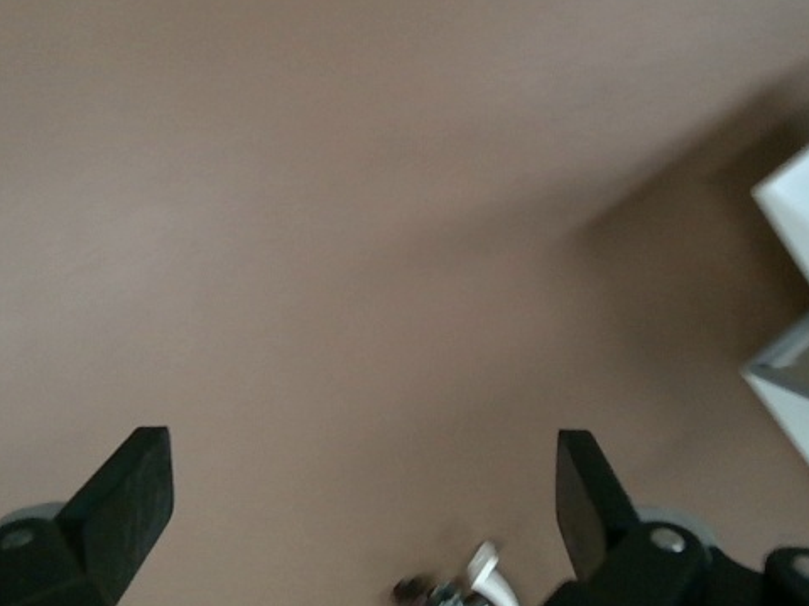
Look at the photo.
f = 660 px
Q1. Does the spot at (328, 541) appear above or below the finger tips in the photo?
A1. The spot at (328, 541) appears below the finger tips in the photo.

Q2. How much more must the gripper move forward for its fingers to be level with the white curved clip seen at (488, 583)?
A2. The white curved clip seen at (488, 583): 34.7 cm.

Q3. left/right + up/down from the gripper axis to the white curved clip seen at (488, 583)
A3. Go 7.8 cm right and 26.9 cm down.

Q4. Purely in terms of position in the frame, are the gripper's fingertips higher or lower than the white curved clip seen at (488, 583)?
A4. The gripper's fingertips are higher in the frame.

